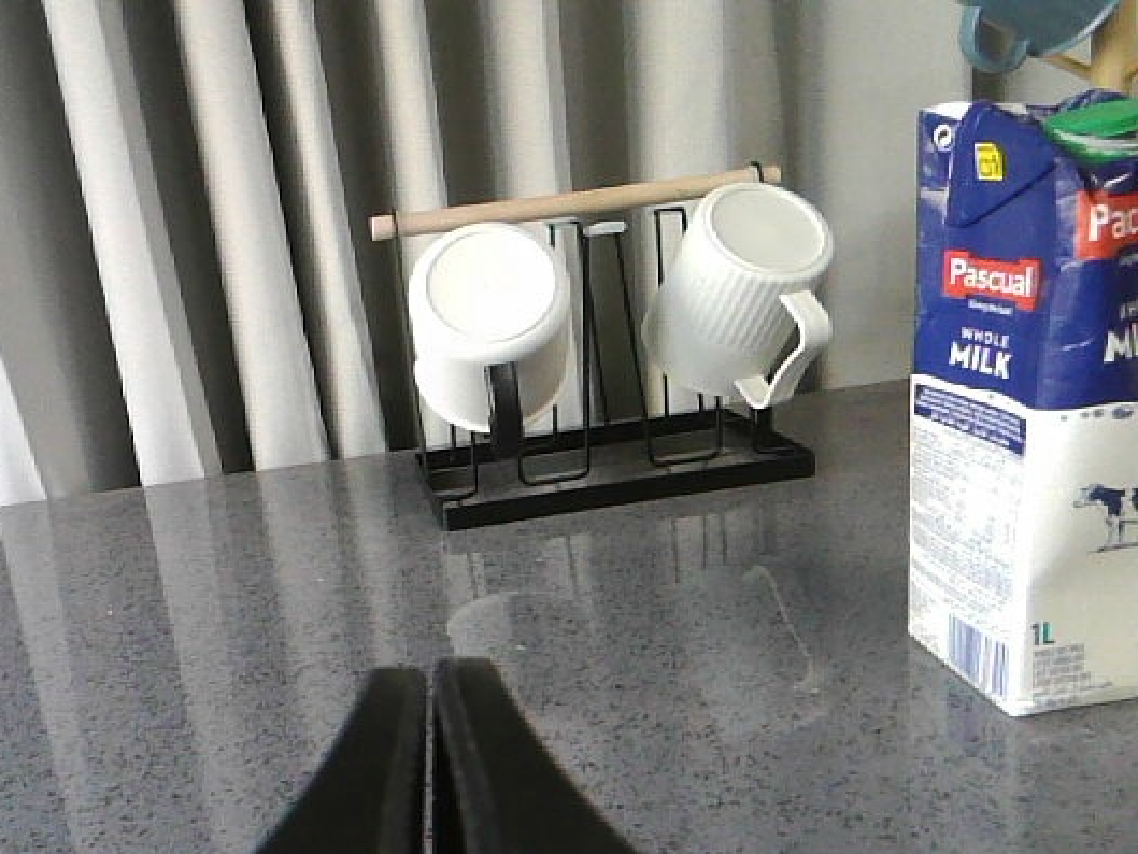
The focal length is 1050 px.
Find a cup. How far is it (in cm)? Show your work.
Location: (747, 267)
Edge pixels: (708, 392), (797, 197)
Size in the image = √((797 − 708)² + (392 − 197)²) = 214 px
Actual size ≈ 11.7 cm
Depth = focal length × actual size / size in the image = 1050 × 11.7 / 214 = 57.4 cm
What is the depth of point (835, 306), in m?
0.818
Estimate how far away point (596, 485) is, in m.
0.607
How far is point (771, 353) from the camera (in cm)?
59.0
